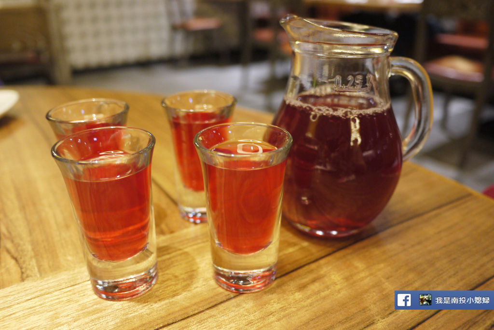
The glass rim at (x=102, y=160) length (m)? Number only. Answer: 0.052
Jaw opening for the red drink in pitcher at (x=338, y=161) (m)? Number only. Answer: 0.082
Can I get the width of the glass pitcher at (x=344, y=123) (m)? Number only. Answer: 0.088
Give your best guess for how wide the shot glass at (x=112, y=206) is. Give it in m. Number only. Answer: 0.040
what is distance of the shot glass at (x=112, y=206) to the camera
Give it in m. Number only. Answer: 0.285
